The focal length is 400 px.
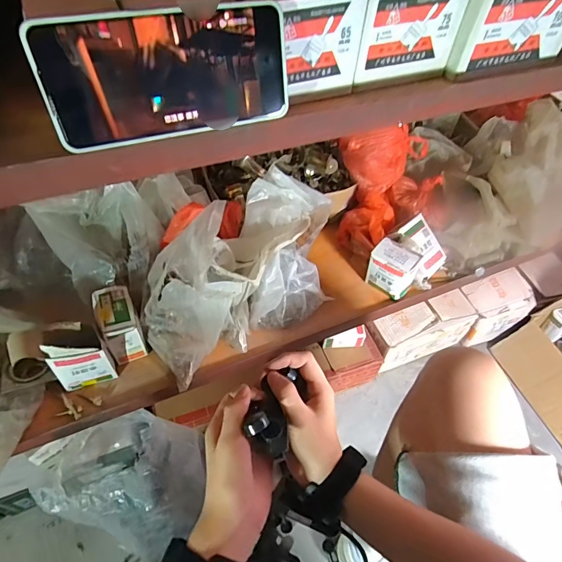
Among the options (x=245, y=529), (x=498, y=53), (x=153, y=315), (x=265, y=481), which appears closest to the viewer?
(x=245, y=529)

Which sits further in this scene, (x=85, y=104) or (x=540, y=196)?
(x=540, y=196)

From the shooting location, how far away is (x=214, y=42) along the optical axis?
28.0 centimetres

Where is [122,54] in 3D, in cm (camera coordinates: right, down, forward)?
(-10.2, -14.6, 26.6)

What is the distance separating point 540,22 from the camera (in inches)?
15.07

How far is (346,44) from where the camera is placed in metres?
0.34

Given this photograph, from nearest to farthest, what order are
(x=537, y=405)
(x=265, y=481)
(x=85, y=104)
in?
(x=85, y=104), (x=265, y=481), (x=537, y=405)

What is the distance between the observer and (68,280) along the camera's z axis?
652mm

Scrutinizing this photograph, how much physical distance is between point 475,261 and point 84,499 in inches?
30.45

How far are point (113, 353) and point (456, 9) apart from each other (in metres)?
0.59

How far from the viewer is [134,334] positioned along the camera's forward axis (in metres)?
0.59

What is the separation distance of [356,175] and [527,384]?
2.162 feet

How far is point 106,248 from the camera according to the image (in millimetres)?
666

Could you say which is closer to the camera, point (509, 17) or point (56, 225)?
point (509, 17)

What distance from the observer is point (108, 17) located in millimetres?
253

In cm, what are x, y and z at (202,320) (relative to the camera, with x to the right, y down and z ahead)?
(-11.3, 5.7, 58.5)

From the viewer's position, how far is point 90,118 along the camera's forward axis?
27.8 cm

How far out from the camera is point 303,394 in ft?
1.30

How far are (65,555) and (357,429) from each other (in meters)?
0.61

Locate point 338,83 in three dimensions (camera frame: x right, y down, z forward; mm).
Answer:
(52, -178, 364)

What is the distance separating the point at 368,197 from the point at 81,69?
0.58 metres

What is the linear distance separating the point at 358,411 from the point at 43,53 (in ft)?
2.85

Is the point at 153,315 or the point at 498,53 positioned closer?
the point at 498,53
